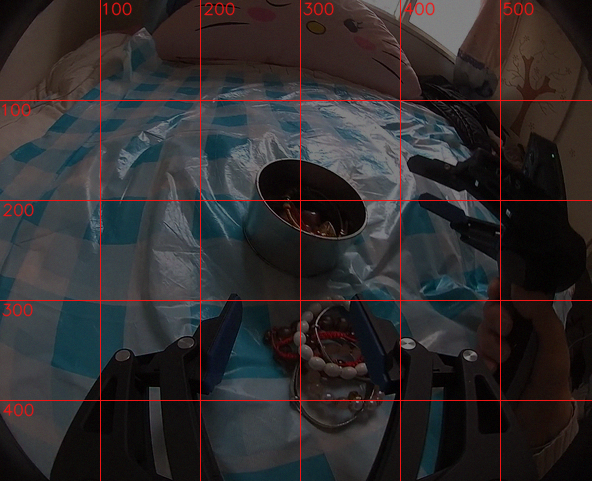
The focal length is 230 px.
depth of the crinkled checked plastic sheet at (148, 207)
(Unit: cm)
17.7 cm
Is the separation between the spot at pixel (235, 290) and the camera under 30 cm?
Yes
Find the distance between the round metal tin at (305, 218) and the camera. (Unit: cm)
20.7 cm
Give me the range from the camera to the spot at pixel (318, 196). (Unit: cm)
22.6 cm
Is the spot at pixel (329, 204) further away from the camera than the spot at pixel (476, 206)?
No
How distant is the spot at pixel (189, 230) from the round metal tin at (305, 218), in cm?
10.2 cm
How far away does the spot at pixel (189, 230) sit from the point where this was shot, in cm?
17.1 cm
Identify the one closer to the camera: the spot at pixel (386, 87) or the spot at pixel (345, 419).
The spot at pixel (345, 419)
